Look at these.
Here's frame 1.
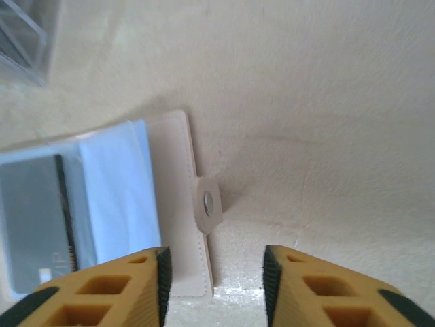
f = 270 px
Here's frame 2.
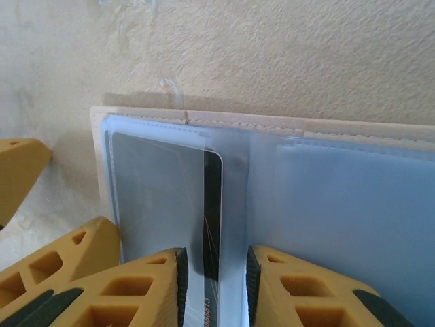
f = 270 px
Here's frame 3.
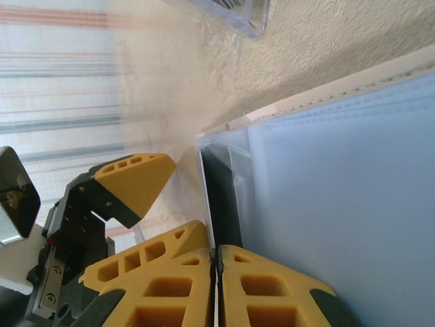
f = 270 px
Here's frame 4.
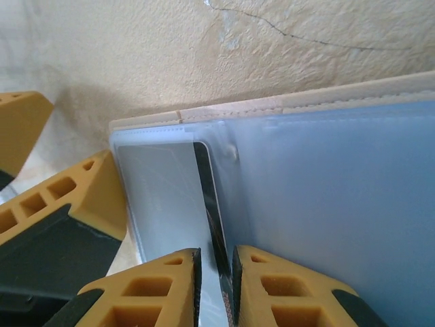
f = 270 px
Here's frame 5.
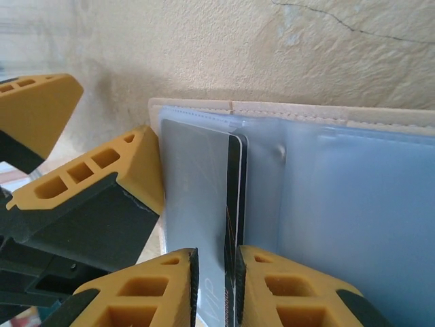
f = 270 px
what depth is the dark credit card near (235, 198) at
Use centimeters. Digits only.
9.8

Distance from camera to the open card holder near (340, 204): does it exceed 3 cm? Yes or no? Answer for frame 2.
Yes.

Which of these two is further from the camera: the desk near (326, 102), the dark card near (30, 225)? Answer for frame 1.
dark card

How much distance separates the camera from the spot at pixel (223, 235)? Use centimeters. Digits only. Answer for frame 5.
10.6

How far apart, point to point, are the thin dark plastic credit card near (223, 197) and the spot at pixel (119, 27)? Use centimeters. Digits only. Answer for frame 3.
39.6

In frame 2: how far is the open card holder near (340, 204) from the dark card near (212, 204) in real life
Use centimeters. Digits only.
3.8

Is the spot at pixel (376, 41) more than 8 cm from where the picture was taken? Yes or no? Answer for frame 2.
No.

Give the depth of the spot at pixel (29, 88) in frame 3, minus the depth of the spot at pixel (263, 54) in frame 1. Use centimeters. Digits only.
44.2

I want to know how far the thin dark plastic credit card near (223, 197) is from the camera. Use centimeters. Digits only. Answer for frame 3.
13.9

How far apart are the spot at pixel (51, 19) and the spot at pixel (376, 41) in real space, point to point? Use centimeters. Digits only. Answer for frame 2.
16.2

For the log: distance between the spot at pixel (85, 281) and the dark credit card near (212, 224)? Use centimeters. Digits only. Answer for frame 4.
6.6

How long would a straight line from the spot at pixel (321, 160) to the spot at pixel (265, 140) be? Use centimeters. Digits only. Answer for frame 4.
1.8

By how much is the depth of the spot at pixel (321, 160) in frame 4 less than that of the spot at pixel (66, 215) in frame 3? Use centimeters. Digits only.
12.0

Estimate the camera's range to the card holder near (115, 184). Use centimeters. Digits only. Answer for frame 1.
16.1

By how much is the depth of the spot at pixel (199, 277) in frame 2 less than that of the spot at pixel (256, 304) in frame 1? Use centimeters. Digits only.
4.4

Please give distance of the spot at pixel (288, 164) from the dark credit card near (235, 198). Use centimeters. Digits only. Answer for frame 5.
2.5

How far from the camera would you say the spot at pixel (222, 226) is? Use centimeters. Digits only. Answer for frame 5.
10.6

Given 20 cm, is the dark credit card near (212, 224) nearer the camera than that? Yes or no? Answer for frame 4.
Yes.

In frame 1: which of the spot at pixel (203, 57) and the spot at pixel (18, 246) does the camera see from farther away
spot at pixel (18, 246)

